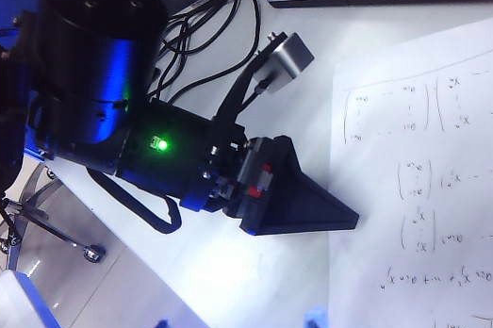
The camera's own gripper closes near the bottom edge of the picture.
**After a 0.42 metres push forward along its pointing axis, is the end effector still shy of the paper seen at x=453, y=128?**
No.

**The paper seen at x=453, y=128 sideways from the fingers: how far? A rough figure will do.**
Right by 13 centimetres.

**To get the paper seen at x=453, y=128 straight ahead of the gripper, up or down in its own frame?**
Down.

